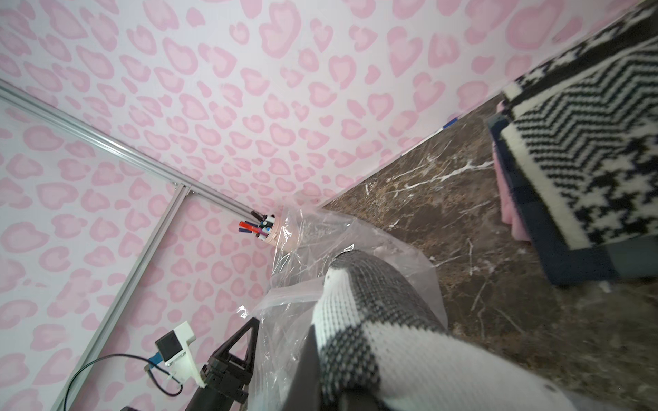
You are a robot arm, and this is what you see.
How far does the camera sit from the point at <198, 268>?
77.0 centimetres
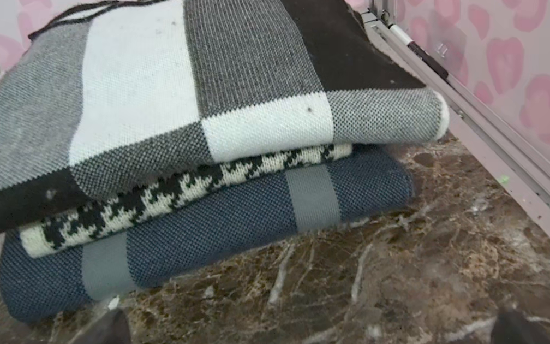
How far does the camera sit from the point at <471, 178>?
28.2 centimetres
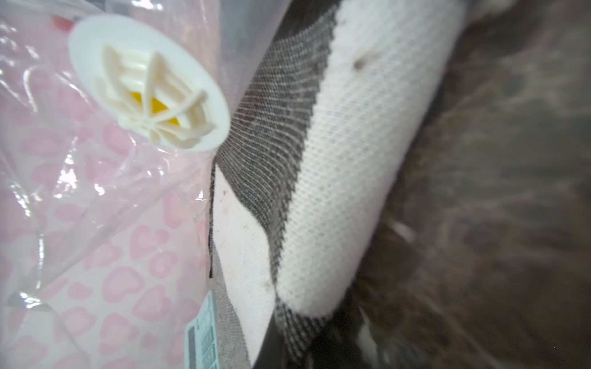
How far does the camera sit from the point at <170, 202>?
49.7 centimetres
